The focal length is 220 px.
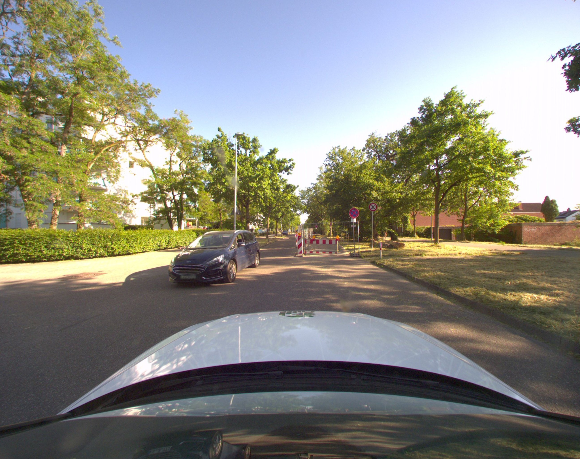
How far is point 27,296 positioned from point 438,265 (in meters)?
12.6

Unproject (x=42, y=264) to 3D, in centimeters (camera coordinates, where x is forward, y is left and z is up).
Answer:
(1036, 1200, -169)

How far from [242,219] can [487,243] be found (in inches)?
1358

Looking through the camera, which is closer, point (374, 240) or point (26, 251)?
point (26, 251)

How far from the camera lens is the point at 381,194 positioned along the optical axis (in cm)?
1996

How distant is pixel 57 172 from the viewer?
1469cm

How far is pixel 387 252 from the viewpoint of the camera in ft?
43.0

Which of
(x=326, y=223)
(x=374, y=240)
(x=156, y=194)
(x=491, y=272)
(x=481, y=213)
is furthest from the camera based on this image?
(x=326, y=223)

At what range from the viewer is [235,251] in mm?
7297

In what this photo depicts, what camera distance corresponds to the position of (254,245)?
9139 millimetres

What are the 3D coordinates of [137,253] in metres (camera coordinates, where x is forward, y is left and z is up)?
(13.94, 10.09, -1.62)

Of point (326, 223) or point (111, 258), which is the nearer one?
point (111, 258)

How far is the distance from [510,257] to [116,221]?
24.8m

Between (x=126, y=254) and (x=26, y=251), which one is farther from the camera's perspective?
(x=126, y=254)

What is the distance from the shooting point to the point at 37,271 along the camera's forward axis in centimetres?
888

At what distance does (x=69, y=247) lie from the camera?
431 inches

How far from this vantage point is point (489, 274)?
628 centimetres

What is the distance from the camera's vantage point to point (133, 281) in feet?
24.2

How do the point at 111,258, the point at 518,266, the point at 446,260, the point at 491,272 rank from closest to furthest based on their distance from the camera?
the point at 491,272, the point at 518,266, the point at 446,260, the point at 111,258

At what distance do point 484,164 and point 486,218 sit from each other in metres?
16.0

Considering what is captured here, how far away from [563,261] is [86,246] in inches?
865

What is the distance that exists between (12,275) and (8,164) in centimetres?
1022

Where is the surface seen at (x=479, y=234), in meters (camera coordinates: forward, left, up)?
(26.80, -22.88, -0.81)
